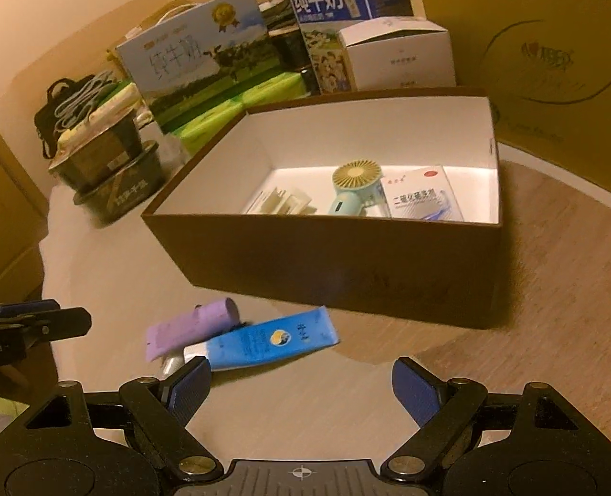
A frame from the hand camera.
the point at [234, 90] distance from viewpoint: 25in
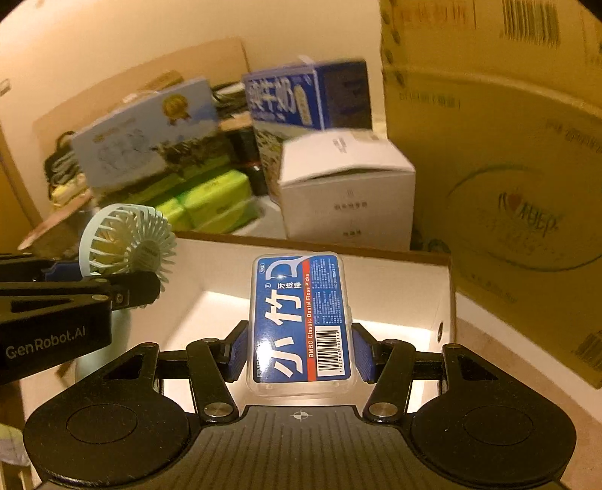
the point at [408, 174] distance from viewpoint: 9in
